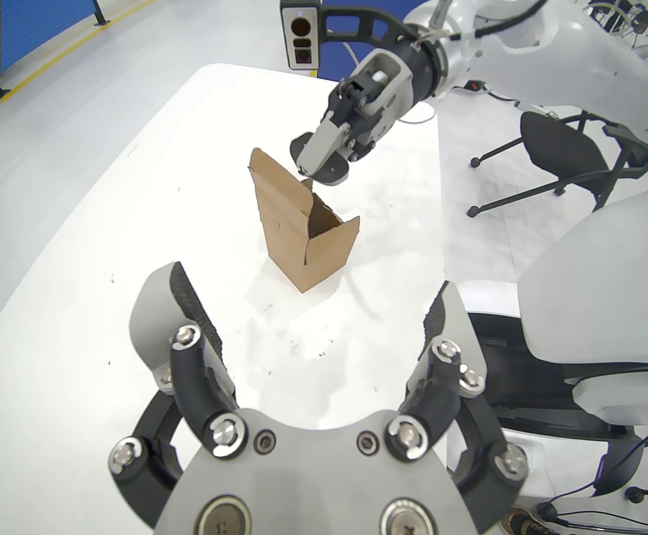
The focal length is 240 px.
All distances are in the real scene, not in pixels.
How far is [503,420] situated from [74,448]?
0.92 meters

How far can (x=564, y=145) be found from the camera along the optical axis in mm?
1023

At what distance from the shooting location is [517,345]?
717 millimetres

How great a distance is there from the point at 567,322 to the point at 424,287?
168 mm

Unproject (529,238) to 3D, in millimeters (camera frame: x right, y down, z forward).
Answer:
(1203, -197, 1303)

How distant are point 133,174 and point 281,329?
0.38 metres

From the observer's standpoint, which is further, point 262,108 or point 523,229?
point 523,229

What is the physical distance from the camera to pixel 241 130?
0.48 metres

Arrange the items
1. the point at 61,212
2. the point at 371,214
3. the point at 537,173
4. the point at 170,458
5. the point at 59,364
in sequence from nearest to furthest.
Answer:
the point at 170,458
the point at 59,364
the point at 371,214
the point at 61,212
the point at 537,173

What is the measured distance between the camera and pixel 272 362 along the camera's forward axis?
0.29 m

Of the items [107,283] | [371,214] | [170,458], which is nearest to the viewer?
[170,458]

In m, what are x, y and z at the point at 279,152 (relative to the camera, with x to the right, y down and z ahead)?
(-0.067, -0.230, 0.456)

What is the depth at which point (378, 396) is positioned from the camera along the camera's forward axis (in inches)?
11.11

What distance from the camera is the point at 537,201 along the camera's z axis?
1429 mm

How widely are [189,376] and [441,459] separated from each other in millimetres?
305

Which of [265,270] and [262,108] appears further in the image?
[262,108]

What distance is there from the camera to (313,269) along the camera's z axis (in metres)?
0.29

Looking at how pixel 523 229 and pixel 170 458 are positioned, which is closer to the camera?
pixel 170 458

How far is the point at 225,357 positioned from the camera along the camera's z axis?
0.945 feet

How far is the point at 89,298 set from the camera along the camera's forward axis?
30.7 cm

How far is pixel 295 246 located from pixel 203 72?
2.013 ft

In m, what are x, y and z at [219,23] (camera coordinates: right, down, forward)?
(-0.975, -2.548, 2.285)

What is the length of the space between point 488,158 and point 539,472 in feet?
5.71
